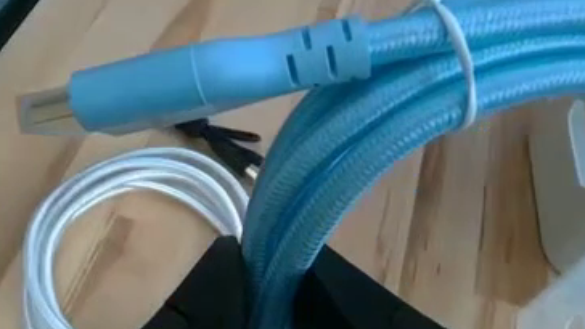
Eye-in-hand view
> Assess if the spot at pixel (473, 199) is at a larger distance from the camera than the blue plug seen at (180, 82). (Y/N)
Y
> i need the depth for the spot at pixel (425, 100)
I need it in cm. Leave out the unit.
8.3
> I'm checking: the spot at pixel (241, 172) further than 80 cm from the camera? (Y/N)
N
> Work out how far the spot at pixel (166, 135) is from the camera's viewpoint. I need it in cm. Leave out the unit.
35.0
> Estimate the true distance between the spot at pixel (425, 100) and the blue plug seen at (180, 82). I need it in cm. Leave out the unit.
3.7
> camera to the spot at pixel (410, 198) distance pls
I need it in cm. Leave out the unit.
35.9
